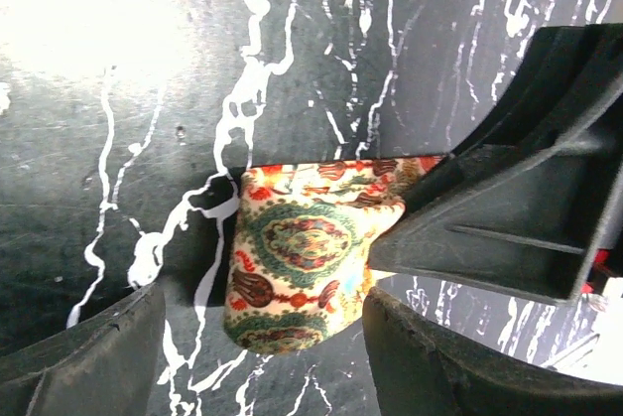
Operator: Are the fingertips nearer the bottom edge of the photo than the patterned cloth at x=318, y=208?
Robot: yes
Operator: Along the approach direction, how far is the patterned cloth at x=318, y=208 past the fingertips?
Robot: 2.2 centimeters
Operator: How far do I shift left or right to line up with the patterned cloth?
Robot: 2.0 centimeters to the right
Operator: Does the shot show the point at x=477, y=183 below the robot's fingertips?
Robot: no
